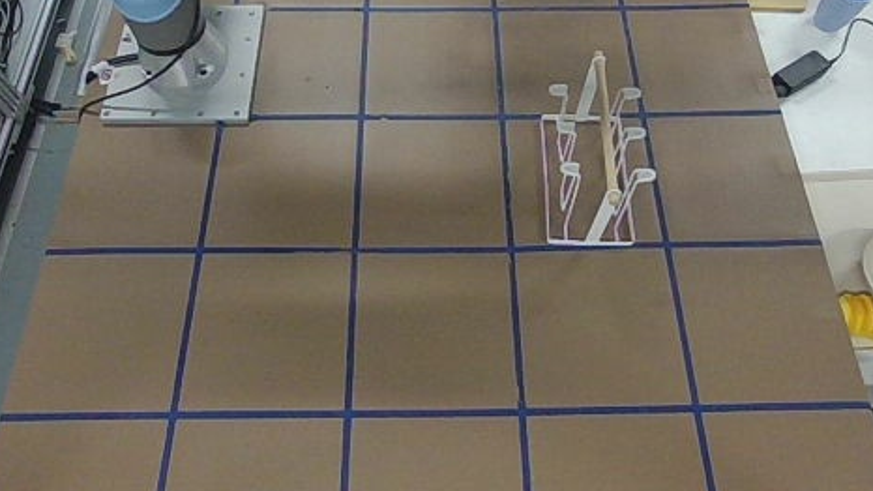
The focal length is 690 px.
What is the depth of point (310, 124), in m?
1.177
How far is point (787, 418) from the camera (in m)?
0.936
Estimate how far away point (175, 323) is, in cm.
100.7
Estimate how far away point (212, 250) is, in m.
1.063
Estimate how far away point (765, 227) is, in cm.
107.2
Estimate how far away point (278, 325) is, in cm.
100.6
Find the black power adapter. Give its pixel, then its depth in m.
(813, 64), 1.304 m
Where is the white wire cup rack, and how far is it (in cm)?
(591, 180), 111.5 cm
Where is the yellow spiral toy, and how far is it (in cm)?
(864, 317), 104.2 cm
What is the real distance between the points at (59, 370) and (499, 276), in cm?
64.4
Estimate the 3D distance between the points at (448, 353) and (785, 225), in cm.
56.0
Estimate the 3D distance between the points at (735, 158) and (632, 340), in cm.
36.3
